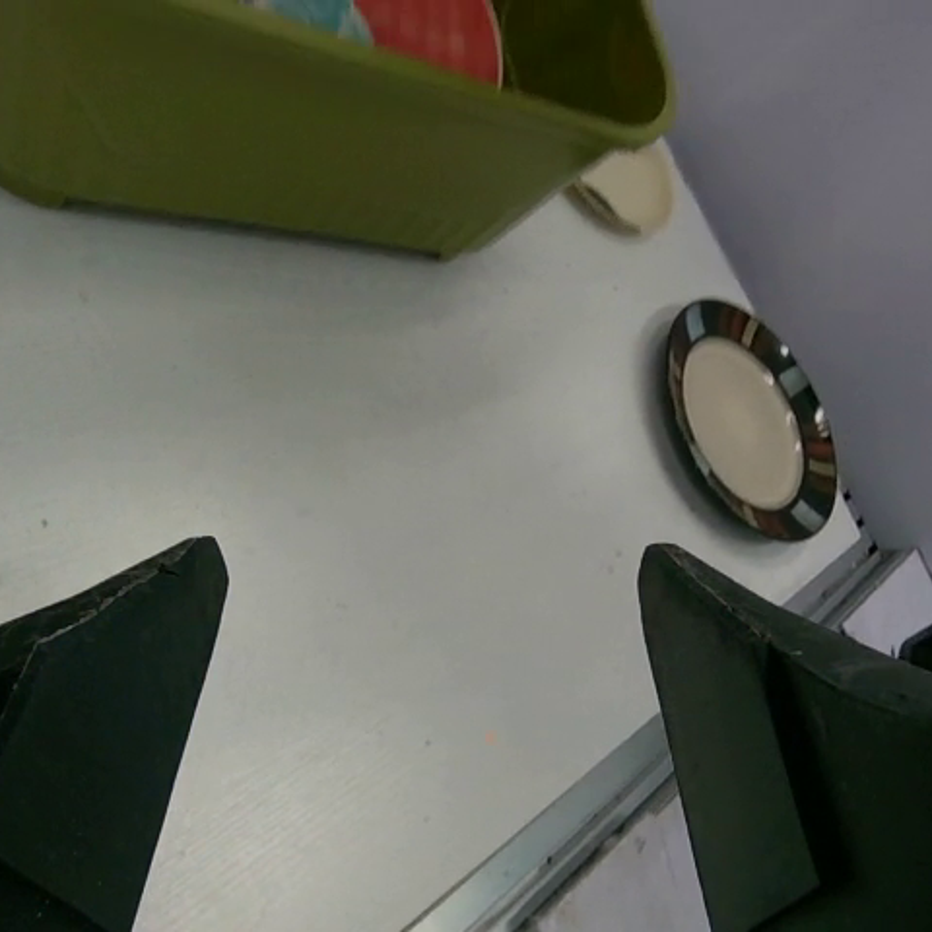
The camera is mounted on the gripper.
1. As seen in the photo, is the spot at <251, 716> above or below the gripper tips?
In the photo, the spot at <251, 716> is below the gripper tips.
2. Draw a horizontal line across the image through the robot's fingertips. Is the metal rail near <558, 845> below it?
Yes.
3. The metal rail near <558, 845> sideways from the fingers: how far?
It's 6.4 centimetres to the right.
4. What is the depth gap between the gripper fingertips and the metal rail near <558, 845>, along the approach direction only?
Still 2.9 centimetres.
